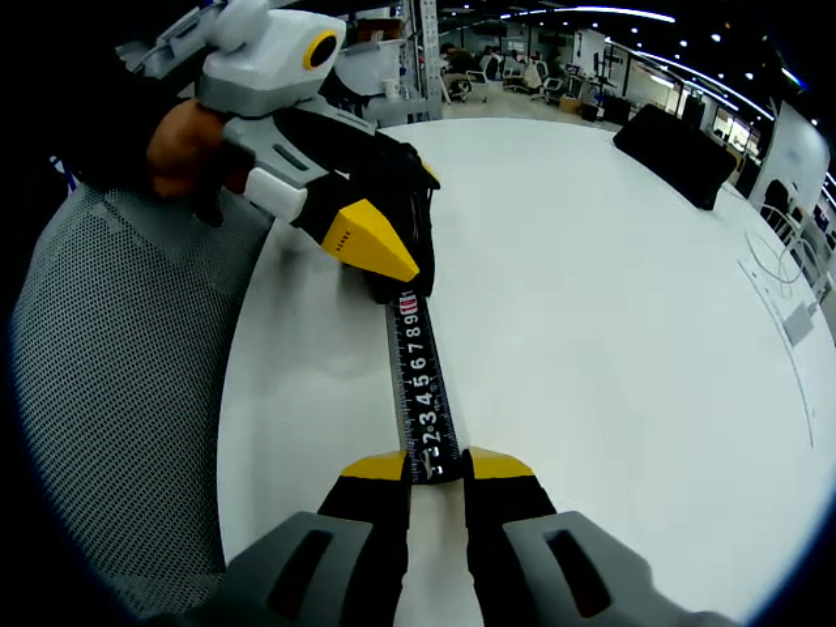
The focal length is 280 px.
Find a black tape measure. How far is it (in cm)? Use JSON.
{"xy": [422, 405], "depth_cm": 12.8}
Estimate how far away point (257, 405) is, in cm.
14.5
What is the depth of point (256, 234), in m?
0.25
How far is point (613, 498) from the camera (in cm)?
10.0
